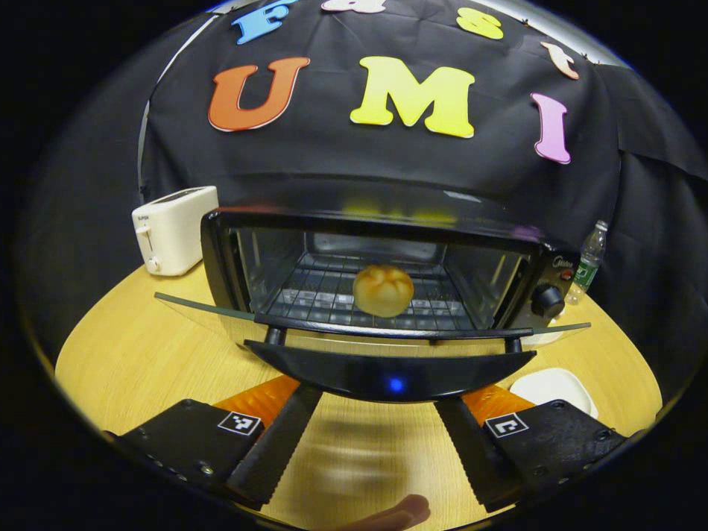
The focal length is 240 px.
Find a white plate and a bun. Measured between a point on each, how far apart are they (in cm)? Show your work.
White plate: at (551, 384), depth ≈ 20.6 cm
Bun: at (381, 282), depth ≈ 24.1 cm
Gap in the image plane ≈ 25.9 cm
Depth gap = 24.1 − 20.6 = 3.5 cm
Straight-line distance = √(gap in the image plane² + depth gap²) = √(25.9² + 3.5²) = 26.1 cm
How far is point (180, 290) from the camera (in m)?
0.307
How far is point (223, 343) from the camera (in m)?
0.237
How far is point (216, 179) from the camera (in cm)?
49.3
